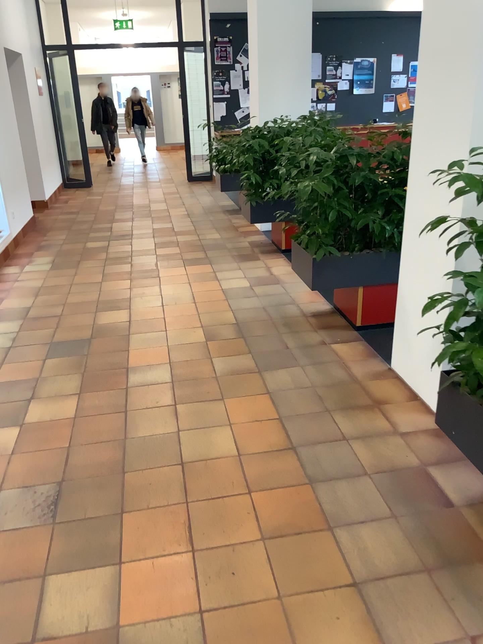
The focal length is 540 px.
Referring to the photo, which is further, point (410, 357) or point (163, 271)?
point (163, 271)

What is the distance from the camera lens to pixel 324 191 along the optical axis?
10.1ft

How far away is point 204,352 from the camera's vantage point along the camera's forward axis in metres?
3.34

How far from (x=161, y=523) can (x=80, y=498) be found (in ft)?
1.22

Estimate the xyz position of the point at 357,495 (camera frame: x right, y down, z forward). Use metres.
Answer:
(0.46, 0.71, 2.10)

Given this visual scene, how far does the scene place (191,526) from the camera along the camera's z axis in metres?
1.99

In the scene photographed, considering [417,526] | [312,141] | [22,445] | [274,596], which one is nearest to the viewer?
[274,596]

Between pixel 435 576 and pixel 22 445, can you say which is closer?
pixel 435 576

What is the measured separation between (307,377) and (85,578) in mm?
1606

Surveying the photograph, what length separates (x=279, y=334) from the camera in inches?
140

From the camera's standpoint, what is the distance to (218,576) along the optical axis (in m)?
1.77

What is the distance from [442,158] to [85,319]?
2.66 m

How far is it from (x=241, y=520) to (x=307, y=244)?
176cm

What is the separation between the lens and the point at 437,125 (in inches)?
90.9

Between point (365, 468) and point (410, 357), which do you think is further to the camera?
point (410, 357)

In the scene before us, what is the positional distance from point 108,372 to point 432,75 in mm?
2267

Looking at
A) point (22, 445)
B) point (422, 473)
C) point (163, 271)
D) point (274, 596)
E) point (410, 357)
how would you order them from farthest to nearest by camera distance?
point (163, 271)
point (410, 357)
point (22, 445)
point (422, 473)
point (274, 596)

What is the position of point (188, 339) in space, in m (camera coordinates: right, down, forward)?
(-0.34, 0.16, 3.52)

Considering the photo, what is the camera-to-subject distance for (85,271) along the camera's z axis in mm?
4910

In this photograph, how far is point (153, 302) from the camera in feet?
13.7

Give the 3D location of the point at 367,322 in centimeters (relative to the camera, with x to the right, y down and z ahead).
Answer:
(83, 5, 349)

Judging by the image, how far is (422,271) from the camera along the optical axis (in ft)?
8.19

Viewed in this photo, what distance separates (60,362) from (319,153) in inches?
79.0
